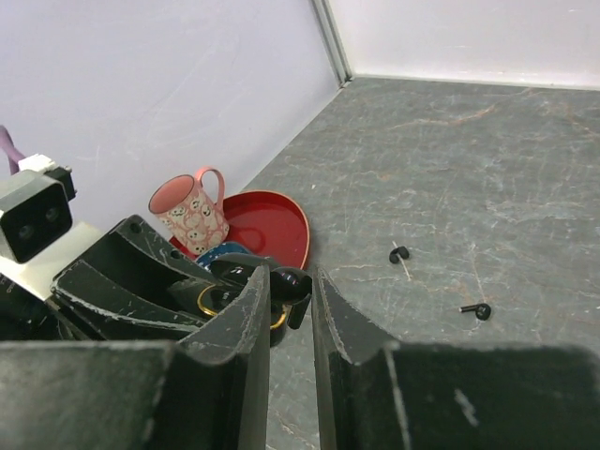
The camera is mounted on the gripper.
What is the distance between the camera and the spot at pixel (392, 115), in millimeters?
Around 701 mm.
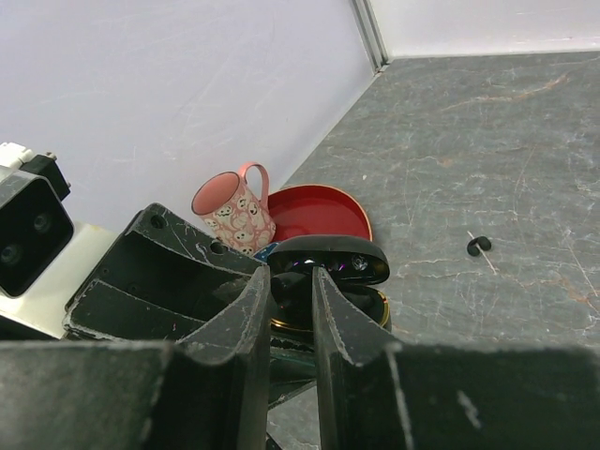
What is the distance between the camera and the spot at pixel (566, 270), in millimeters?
Around 375 mm.
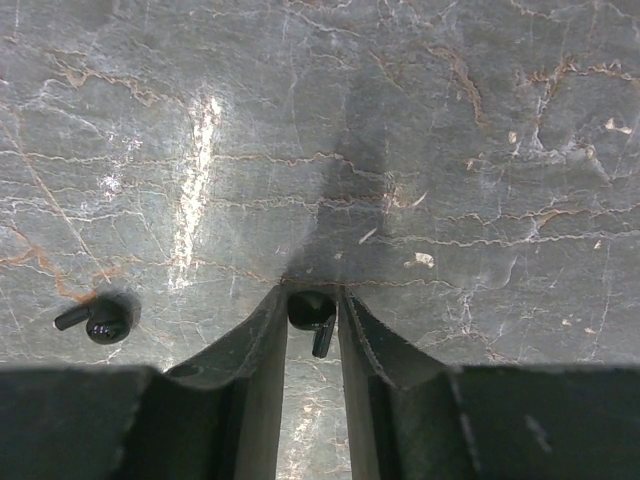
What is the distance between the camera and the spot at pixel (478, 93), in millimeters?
Around 126 mm.
